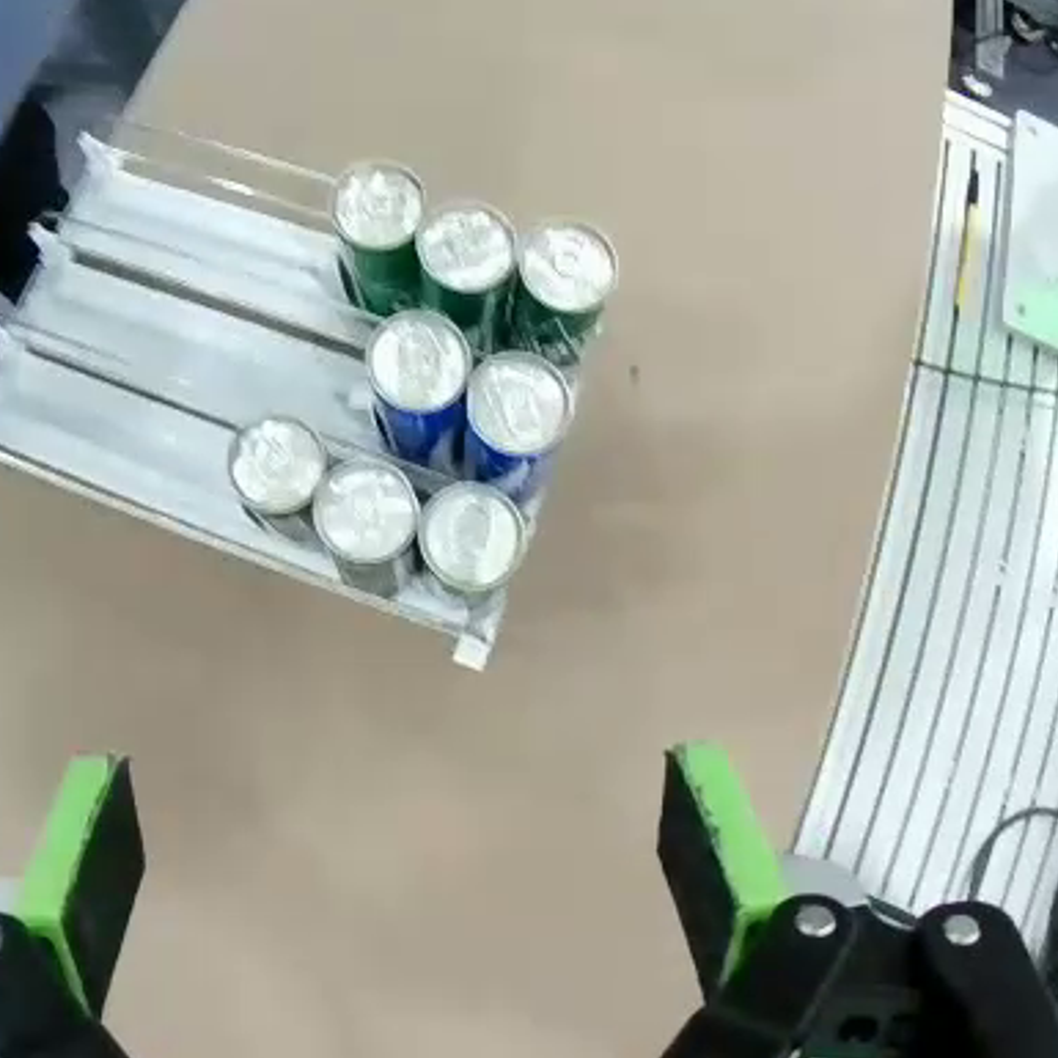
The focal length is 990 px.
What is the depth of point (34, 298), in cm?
65.6
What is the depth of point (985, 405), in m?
0.755
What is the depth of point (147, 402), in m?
0.634
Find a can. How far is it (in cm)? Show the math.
Location: (419, 358)
Edges: (373, 382), (463, 394)
Size in pixels = √((463 − 373)² + (394 − 382)²) = 91 px
Real size ≈ 4.5 cm
Depth = focal length × real size ÷ size in pixels = 990 × 4.5 ÷ 91 = 49.0 cm
